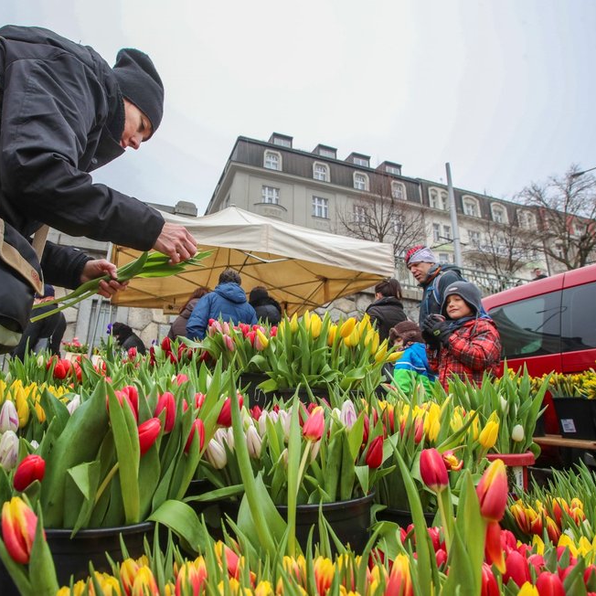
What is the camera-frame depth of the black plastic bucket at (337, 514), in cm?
82.5
